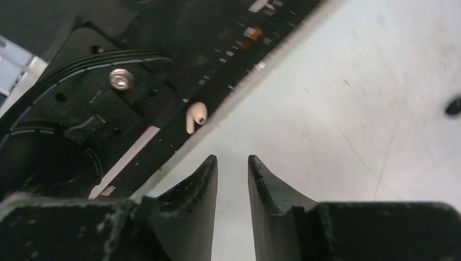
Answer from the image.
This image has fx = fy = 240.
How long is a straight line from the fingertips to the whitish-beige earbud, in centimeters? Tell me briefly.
From the fingertips, the distance to the whitish-beige earbud comes to 6.3 cm.

